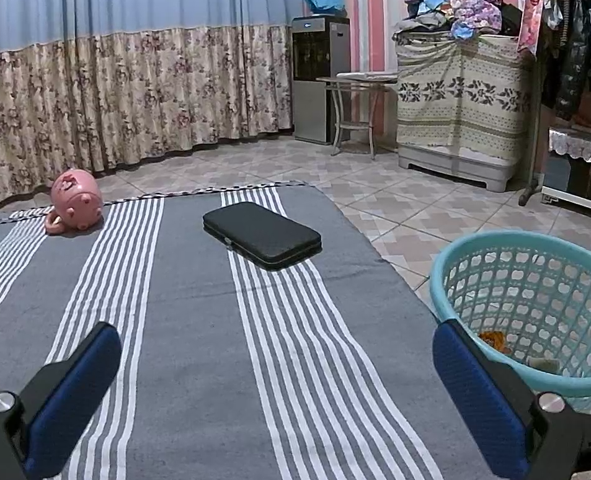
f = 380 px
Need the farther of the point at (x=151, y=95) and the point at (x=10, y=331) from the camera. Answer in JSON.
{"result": "point at (x=151, y=95)"}

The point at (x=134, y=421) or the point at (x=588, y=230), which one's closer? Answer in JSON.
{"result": "point at (x=134, y=421)"}

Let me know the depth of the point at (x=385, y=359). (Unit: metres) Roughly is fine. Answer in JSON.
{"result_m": 0.3}

